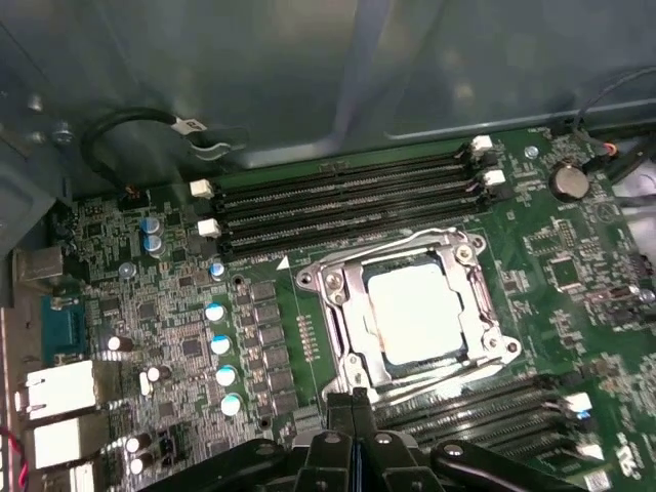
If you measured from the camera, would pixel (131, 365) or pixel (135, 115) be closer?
pixel (135, 115)
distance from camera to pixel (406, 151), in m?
0.226
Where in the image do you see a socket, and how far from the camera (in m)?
(319, 280), 0.197 m
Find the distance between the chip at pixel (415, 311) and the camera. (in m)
0.195
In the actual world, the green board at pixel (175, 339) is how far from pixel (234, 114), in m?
0.104
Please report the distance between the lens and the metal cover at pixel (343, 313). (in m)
0.193
